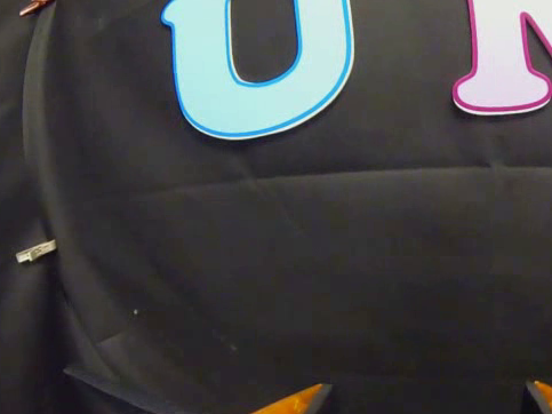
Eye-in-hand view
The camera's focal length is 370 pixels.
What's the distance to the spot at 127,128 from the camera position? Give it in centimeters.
Approximately 62 cm

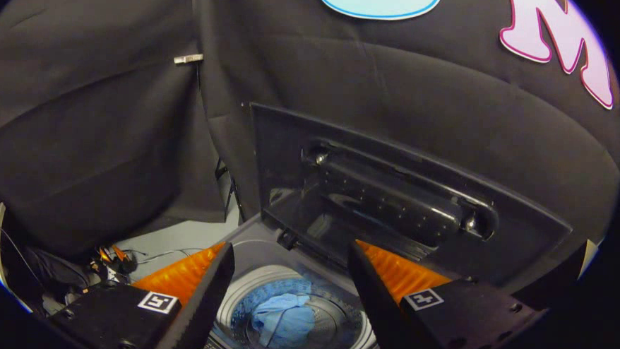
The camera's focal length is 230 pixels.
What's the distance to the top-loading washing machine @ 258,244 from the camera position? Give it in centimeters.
Approximately 33 cm

